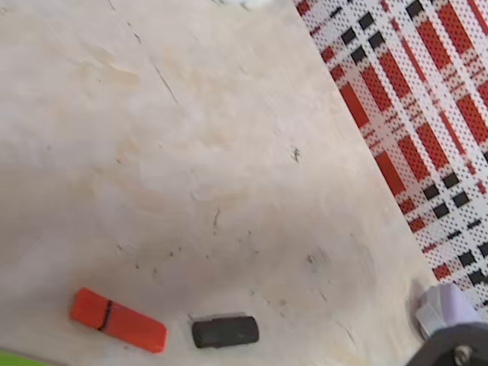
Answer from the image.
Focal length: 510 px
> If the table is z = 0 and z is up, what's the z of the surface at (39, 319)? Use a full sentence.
Relative to the table, the height of the surface at (39, 319) is 0.0 inches.
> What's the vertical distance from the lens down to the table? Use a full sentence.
The lens's height over the table is 10.1 inches.
